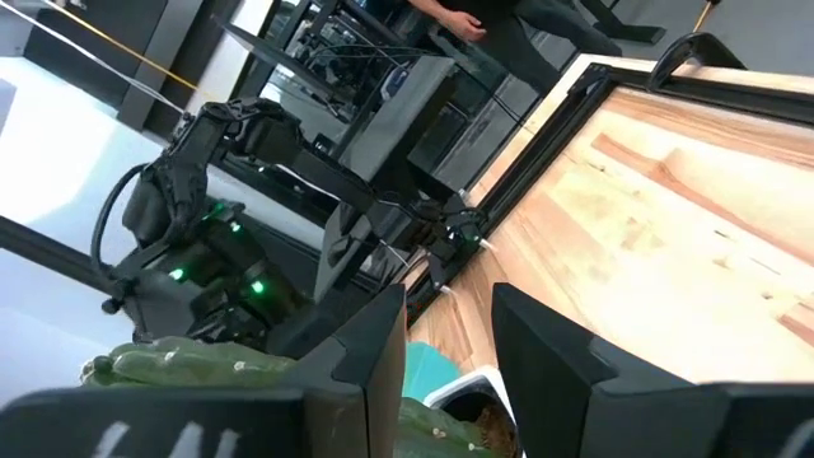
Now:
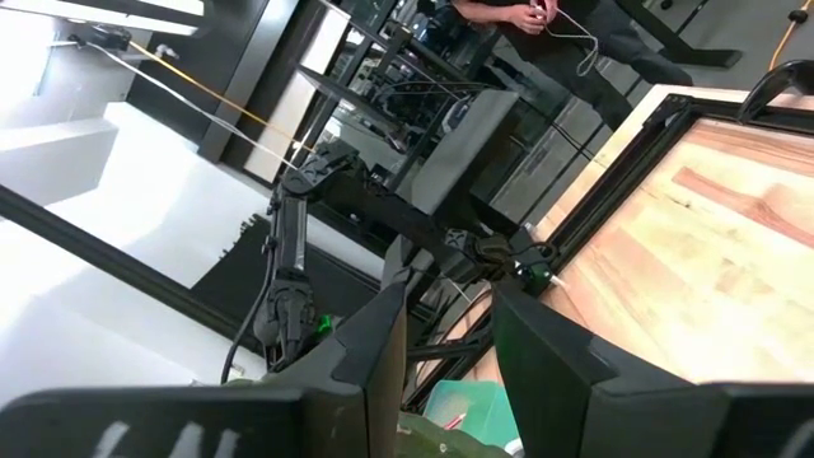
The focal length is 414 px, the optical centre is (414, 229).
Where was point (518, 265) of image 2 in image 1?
[449, 229]
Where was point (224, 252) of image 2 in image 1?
hidden
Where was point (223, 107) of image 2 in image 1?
[144, 68]
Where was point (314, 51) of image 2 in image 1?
[246, 10]
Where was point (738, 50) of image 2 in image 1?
[661, 27]
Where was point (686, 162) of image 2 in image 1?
[603, 128]
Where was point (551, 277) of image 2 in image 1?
[480, 241]
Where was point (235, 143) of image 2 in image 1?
[160, 108]
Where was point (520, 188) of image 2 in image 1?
[462, 159]
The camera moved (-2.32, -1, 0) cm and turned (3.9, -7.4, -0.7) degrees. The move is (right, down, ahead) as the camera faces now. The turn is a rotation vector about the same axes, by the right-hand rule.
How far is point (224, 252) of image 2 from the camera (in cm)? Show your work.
Match in image 1: hidden, so can't triangulate
Depth ≈ 361.0 cm
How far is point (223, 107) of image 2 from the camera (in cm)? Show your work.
Match in image 1: (144, 68)
Lens distortion: small
Without the rotation = (144, 68) rotated by (-3.9, 7.4, 0.7) degrees = (221, 107)
Shift in x = 221 - 223 = -2 px, too small to triangulate
Depth ≈ 360.4 cm
